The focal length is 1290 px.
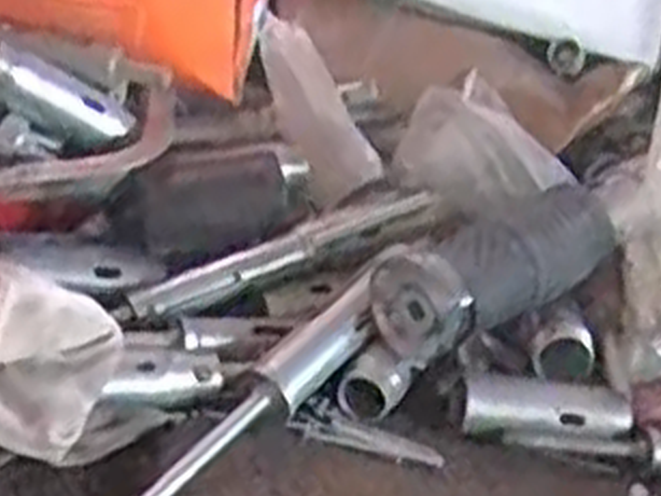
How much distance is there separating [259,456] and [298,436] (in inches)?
0.84

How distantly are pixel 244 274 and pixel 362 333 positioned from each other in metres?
0.059

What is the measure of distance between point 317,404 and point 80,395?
0.335ft

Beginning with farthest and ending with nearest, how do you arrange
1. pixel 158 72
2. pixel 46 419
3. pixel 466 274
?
pixel 158 72 → pixel 466 274 → pixel 46 419

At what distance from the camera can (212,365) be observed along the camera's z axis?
49.7cm

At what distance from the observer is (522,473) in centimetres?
50.6

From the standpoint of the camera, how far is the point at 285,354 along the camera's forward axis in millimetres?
493

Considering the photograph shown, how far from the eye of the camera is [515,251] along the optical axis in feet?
1.702

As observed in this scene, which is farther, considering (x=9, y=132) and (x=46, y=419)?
(x=9, y=132)

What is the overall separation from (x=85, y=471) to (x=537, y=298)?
19.7 centimetres

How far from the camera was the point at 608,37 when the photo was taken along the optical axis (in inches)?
27.03

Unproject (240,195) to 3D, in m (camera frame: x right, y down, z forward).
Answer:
(-0.038, -0.022, 0.547)

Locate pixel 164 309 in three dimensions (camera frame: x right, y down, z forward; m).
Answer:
(-0.068, 0.025, 0.527)

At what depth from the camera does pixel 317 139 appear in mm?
597

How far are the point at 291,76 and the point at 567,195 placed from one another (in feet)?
0.490

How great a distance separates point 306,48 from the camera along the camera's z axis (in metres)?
0.603

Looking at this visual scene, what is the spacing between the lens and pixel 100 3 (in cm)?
56.1

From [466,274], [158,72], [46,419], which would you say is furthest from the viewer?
[158,72]

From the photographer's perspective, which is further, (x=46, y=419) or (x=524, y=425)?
(x=524, y=425)

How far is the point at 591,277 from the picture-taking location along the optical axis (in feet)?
1.827

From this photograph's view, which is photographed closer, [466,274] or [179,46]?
[466,274]

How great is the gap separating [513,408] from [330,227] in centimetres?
11.3

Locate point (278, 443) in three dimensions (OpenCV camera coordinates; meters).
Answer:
(-0.020, 0.074, 0.486)
